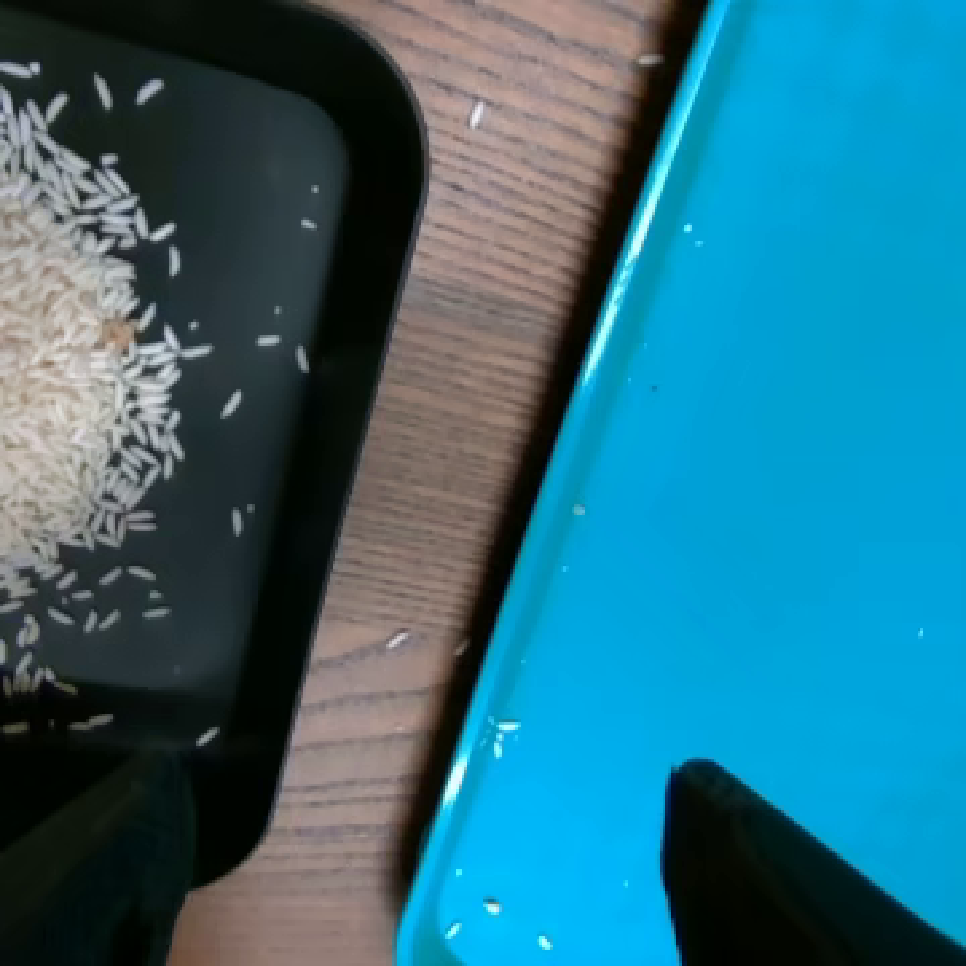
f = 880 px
what is distance of the teal tray at x=902, y=572 to the camera
Use centimeters. Number only.
25.3

sideways move needed to align with the teal tray at x=902, y=572 (centimeters)? Number only. Use signs: + is right.
13.8

